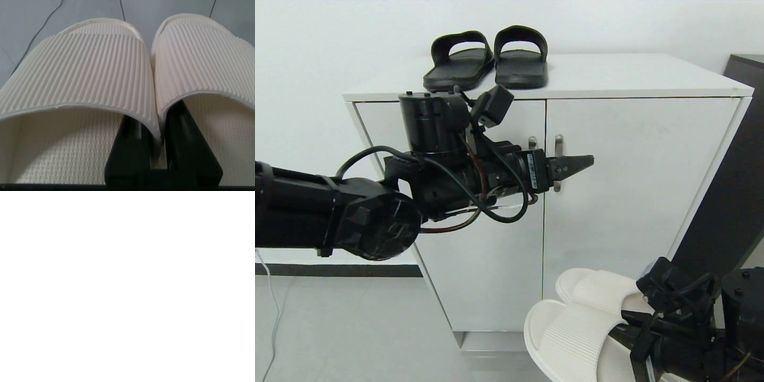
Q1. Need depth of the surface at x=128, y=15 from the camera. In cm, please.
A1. Close to 50.7 centimetres.

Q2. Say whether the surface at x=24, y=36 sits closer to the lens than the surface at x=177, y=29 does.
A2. No

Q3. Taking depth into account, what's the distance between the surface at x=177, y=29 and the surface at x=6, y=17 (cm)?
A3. Close to 129.5 centimetres.

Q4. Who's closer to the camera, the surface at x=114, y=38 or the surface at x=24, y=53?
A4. It looks like the surface at x=114, y=38 is nearer.

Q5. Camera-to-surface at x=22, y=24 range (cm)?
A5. It's roughly 105.6 centimetres from the lens.

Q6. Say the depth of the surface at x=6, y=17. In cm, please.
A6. 109.9 centimetres from the camera.

